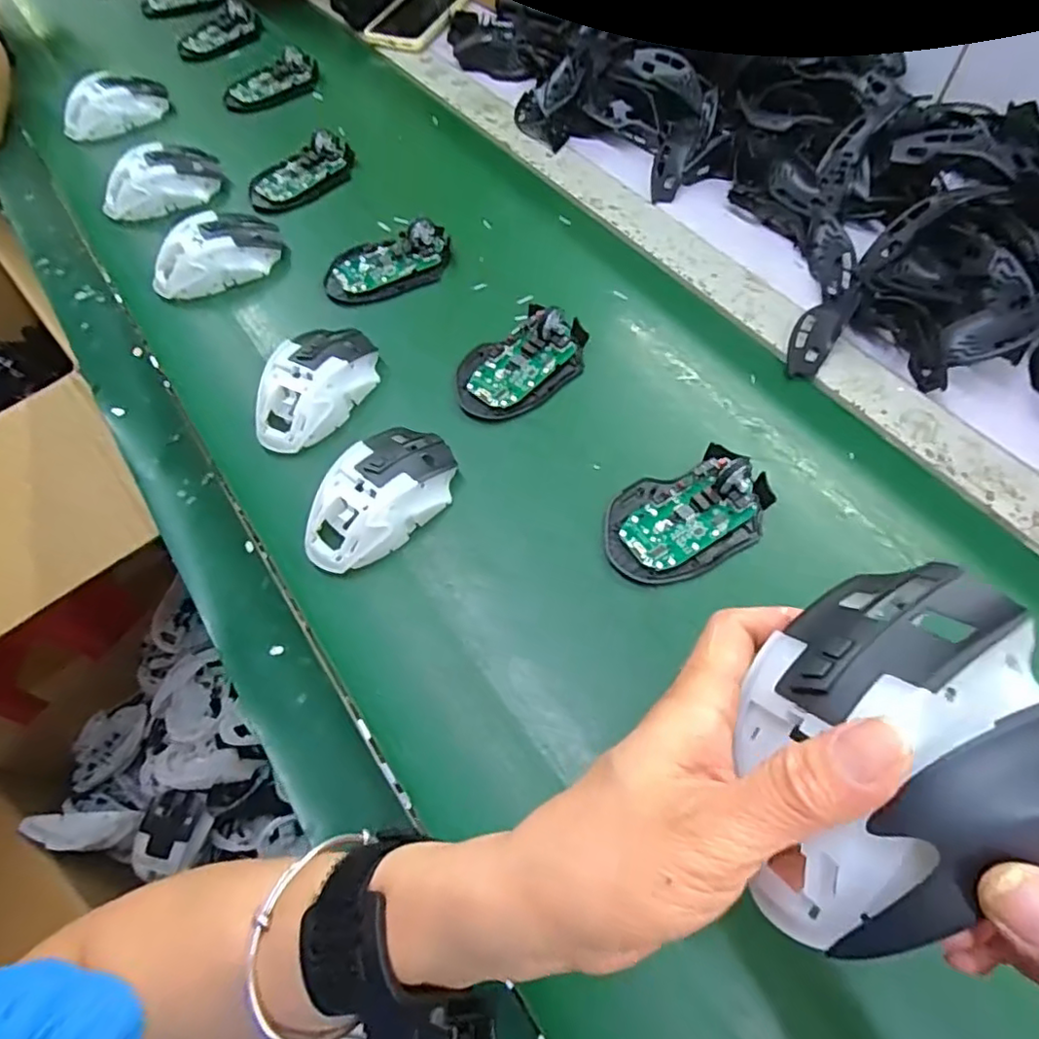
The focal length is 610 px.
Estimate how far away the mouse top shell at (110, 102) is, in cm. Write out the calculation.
Edge pixels: (64, 108), (171, 108)
True span ≈ 12.0 cm
Span in the image = 171 - 64 = 107 px
Depth = focal length × true span / span in the image = 610 × 12.0 / 107 = 68.4 cm
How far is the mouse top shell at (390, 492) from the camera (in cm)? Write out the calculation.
Edge pixels: (307, 557), (443, 439)
True span ≈ 12.1 cm
Span in the image = √((443 - 307)² + (557 - 439)²) = 180 px
Depth = focal length × true span / span in the image = 610 × 12.1 / 180 = 41.0 cm
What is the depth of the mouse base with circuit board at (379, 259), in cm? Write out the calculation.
Edge pixels: (326, 294), (450, 239)
True span ≈ 12.0 cm
Span in the image = √((450 - 326)² + (294 - 239)²) = 136 px
Depth = focal length × true span / span in the image = 610 × 12.0 / 136 = 53.8 cm
